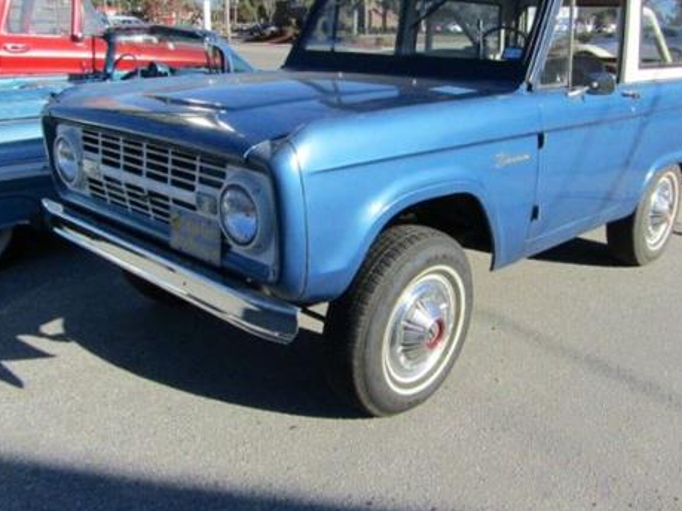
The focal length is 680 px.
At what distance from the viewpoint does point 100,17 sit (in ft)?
28.4

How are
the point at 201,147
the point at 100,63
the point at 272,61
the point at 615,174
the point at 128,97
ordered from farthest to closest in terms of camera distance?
the point at 272,61, the point at 100,63, the point at 615,174, the point at 128,97, the point at 201,147

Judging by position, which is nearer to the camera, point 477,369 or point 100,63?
point 477,369

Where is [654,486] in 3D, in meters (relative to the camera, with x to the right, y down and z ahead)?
(1.19, 0.88, 2.57)

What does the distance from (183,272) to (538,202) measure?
69.4 inches

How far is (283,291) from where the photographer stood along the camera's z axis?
245cm

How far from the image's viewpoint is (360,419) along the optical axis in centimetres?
301

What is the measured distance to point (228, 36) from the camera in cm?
4600

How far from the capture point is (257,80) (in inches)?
145

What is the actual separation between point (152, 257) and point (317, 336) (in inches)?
48.8

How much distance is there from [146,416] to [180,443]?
0.27 m

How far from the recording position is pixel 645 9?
13.0ft

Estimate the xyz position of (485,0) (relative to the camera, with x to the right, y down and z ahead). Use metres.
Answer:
(0.77, -1.35, 3.57)

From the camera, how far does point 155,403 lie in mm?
3105

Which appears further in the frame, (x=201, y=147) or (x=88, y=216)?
(x=88, y=216)

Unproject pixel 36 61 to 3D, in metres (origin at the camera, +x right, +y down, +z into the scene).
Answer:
(-3.44, -2.20, 7.84)

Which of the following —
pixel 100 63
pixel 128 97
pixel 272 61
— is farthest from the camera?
pixel 272 61

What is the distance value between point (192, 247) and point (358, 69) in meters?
1.85

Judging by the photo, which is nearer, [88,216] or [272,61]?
[88,216]

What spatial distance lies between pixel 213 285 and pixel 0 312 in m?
2.05

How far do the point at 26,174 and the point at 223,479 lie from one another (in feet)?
8.65

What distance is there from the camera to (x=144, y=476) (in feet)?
8.66

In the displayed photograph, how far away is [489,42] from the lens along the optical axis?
3560 millimetres
